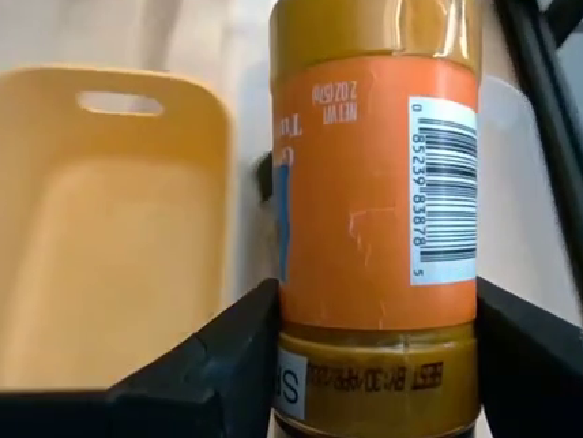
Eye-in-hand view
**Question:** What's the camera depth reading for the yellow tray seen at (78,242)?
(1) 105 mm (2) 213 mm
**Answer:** 2

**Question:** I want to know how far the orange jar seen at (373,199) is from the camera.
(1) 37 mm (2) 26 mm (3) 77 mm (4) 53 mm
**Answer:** 3

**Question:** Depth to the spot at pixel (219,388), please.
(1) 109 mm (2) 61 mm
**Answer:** 2

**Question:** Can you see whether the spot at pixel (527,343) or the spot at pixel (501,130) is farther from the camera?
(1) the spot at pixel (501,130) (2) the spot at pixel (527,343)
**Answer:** 1

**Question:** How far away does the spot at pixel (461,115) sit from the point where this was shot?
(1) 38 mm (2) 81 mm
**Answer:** 2

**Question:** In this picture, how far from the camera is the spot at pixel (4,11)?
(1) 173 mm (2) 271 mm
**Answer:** 2

